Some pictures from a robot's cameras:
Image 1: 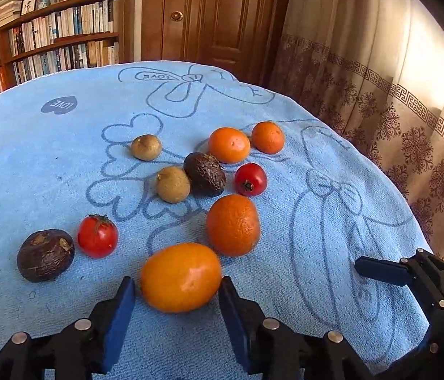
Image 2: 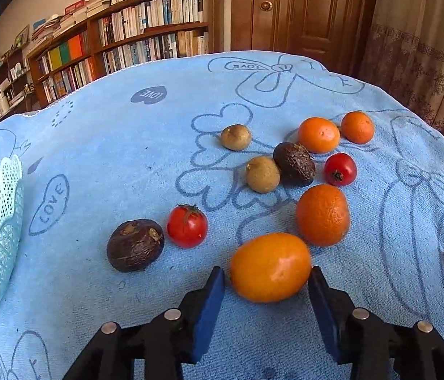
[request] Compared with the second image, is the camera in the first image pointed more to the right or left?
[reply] right
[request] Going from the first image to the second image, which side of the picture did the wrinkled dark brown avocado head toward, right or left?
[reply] right
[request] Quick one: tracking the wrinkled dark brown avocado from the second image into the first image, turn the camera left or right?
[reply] left
